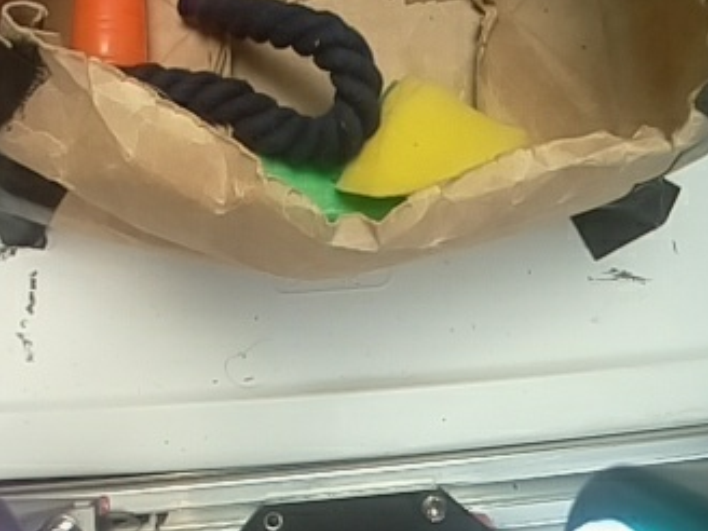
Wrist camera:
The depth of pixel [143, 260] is 27.7 cm.
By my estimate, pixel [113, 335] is 27.3 cm from the camera.
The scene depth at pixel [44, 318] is 27.1 cm.
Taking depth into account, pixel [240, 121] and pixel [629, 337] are 17.3 cm apart.
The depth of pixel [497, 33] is 29.6 cm.
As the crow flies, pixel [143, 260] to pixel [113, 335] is 3.2 cm.
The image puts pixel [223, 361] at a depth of 27.6 cm.
